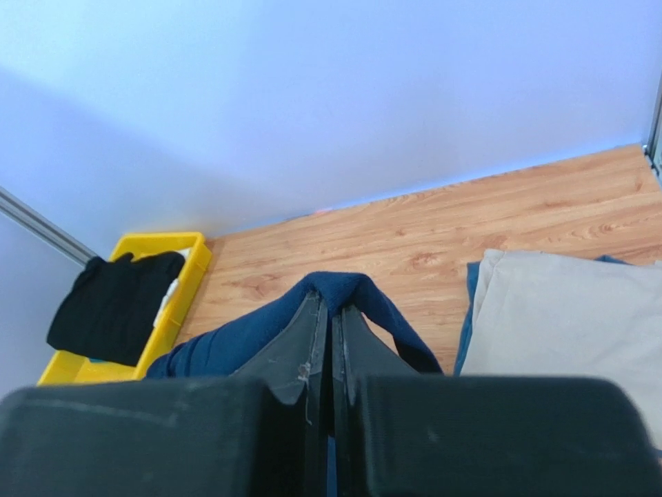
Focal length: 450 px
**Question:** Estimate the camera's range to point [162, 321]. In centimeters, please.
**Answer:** Maybe 82 cm.

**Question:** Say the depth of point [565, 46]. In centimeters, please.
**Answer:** Point [565, 46] sits about 60 cm away.

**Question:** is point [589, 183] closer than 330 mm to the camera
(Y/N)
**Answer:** N

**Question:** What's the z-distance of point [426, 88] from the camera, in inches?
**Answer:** Point [426, 88] sits about 26 in away.

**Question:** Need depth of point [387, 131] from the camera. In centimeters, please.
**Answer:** The depth is 74 cm.

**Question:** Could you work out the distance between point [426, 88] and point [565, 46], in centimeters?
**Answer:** ~19 cm

